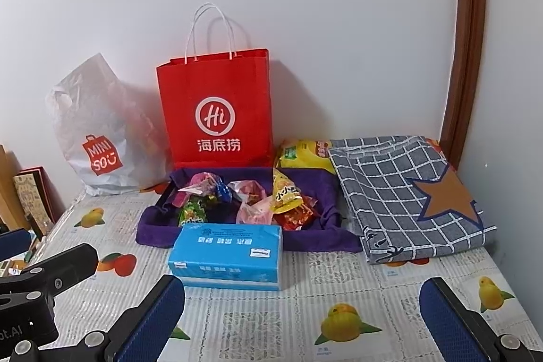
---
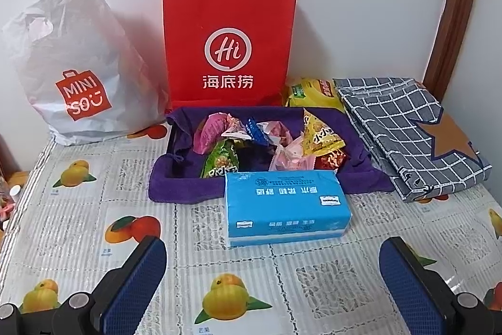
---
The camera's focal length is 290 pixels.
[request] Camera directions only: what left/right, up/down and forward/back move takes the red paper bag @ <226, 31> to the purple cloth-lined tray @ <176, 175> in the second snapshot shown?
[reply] 6.8 cm to the left / 24.9 cm down / 3.8 cm back
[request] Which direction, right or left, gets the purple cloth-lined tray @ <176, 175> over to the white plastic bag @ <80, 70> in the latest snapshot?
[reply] left
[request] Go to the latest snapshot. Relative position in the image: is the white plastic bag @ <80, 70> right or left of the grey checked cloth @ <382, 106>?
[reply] left
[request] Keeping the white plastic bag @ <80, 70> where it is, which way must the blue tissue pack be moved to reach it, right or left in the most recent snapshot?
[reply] left
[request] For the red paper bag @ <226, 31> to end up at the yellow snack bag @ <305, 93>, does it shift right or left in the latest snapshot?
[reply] right
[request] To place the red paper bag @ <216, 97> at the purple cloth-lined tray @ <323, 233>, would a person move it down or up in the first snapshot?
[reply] down
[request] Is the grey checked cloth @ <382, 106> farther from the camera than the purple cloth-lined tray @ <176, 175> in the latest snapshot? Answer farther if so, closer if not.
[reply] farther
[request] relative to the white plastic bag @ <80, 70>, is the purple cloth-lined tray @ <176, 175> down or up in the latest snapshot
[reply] down
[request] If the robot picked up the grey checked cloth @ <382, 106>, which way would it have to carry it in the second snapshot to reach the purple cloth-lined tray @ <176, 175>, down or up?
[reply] down
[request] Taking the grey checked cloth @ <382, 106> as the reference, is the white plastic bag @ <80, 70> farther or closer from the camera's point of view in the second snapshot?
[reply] closer
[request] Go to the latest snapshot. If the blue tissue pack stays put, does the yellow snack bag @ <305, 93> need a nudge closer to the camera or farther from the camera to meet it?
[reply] closer
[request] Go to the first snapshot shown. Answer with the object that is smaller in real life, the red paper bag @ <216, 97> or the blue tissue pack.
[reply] the blue tissue pack
